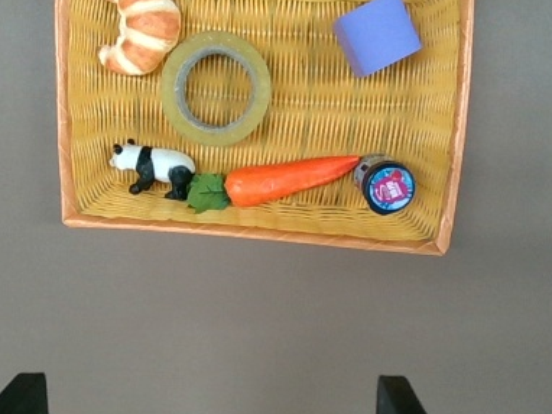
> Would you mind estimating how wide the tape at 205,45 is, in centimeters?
11.1 cm.
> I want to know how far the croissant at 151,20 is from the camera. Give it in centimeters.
54.5 cm.
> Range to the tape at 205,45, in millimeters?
558 mm.
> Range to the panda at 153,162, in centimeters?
59.0 cm.
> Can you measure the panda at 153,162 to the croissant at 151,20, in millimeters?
143 mm.
